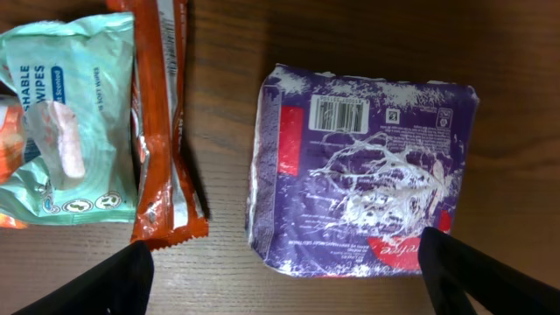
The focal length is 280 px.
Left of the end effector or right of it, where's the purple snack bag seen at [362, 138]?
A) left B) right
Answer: B
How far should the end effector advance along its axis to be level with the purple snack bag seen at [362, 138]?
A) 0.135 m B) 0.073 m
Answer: B
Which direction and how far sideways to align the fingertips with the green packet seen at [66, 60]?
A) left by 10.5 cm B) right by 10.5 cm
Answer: A
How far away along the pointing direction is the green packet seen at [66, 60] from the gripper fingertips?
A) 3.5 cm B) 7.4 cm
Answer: B
